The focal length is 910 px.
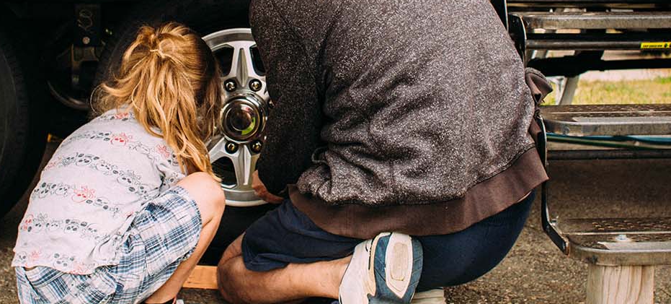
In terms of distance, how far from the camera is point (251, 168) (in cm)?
304

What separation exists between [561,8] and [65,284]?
6.52ft

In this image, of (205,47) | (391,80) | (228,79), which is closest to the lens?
(391,80)

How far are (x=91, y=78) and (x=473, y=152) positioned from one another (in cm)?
184

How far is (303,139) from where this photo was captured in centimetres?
233

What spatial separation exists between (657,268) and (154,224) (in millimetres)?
1698

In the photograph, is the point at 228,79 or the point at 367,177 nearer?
the point at 367,177

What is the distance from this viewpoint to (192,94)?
2.41 metres

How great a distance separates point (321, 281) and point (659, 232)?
0.84 meters

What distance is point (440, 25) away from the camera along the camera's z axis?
2.13 meters

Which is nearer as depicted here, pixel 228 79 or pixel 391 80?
pixel 391 80

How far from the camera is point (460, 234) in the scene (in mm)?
2226

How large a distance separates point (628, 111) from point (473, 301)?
0.75 m

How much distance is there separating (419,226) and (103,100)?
37.4 inches

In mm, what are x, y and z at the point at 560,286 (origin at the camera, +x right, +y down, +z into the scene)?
(699, 416, 2860)

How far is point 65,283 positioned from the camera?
216 cm

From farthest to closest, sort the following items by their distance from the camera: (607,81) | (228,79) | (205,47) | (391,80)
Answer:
(607,81) > (228,79) > (205,47) > (391,80)

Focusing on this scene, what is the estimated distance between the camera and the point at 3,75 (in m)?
2.87

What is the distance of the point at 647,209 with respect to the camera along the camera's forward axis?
384cm

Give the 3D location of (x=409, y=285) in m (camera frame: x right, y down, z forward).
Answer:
(0.18, 0.32, 2.18)

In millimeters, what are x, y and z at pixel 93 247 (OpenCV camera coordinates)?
(-576, 226, 2160)

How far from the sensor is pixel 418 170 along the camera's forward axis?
210 centimetres
